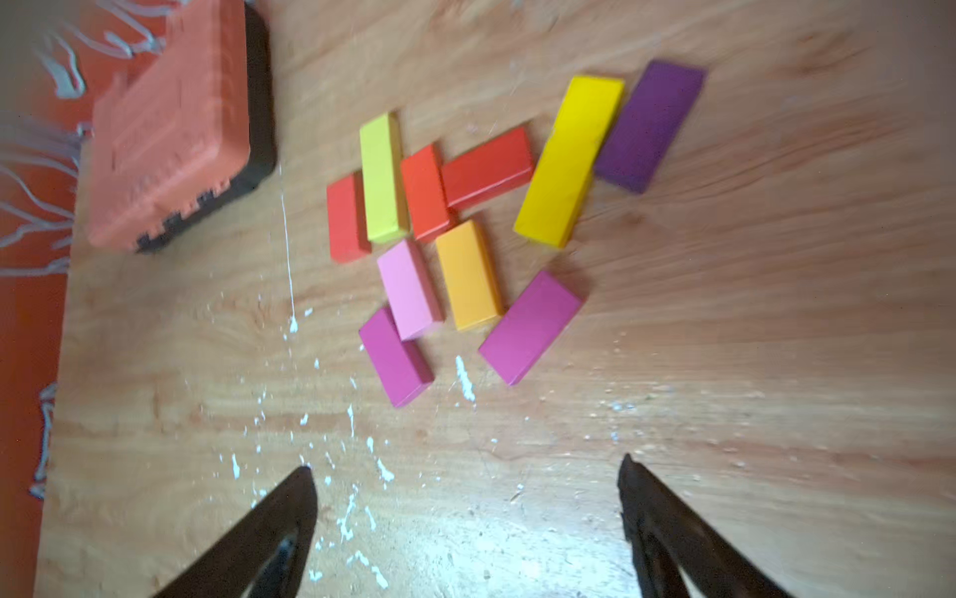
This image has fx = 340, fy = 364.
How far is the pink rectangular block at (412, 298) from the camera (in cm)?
23.5
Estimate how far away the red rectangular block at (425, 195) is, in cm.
25.0
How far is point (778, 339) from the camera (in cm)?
15.6
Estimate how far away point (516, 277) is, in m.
0.219
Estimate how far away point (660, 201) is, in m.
0.186
